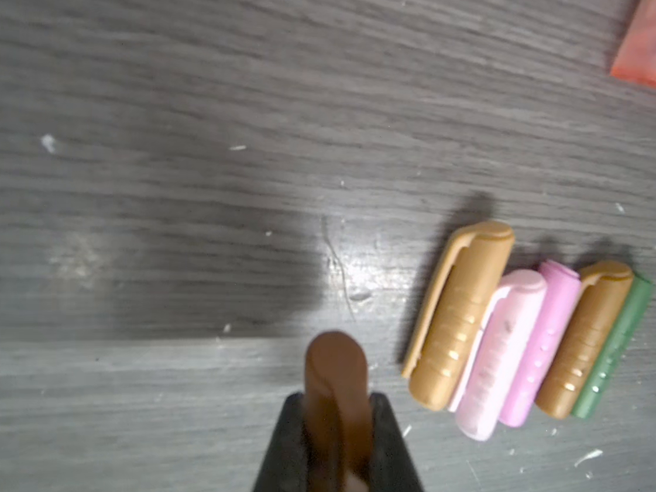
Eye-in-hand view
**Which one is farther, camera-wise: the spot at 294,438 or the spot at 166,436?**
The spot at 166,436

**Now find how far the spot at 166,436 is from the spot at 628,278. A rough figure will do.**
15 cm

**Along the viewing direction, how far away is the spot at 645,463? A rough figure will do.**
22 cm

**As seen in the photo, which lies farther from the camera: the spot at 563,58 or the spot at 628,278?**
The spot at 628,278

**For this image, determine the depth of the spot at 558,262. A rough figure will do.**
13 cm

